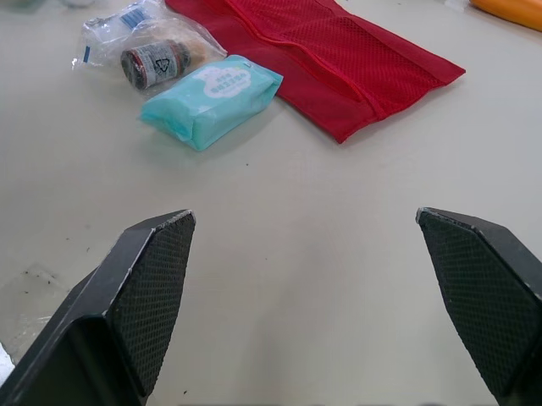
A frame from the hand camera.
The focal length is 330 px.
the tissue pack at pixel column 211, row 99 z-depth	19.7 cm
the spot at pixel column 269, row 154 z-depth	21.4 cm
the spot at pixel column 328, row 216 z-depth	18.7 cm
